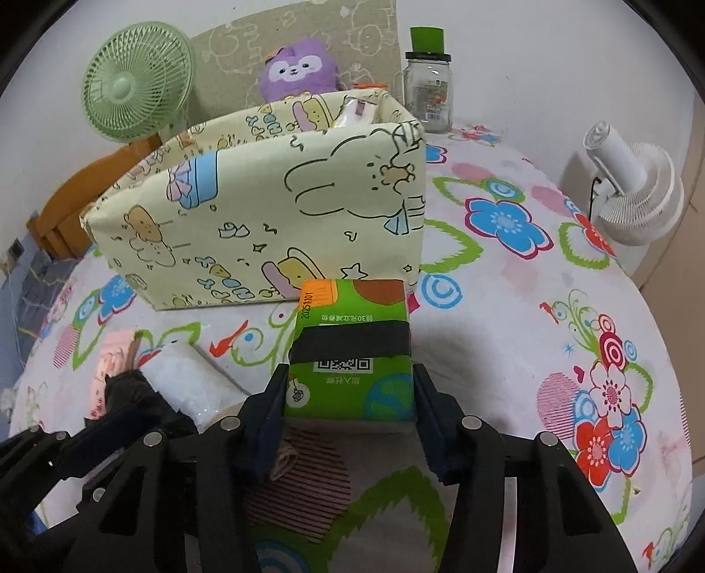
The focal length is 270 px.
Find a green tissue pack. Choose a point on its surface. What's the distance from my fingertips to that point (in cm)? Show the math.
Where the fingertips would meet: pixel (352, 376), depth ≈ 12.9 cm
Green tissue pack: pixel (348, 355), depth ≈ 10.7 cm
Forward = object depth - fingertip depth = 10.7 - 12.9 = -2.2 cm
Right of the fingertips ≈ -0.2 cm
Down from the fingertips ≈ -1.5 cm
Distance = √(forward² + right² + down²) = √((-2.2)² + (-0.2)² + (-1.5)²) = 2.7 cm
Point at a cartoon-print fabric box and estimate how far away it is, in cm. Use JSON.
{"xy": [258, 202], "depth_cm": 10.3}
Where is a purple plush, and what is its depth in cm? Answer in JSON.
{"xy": [282, 78], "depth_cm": 31.6}
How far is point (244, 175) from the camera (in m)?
0.092
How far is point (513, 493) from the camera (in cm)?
8.1
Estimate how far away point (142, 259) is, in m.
0.124
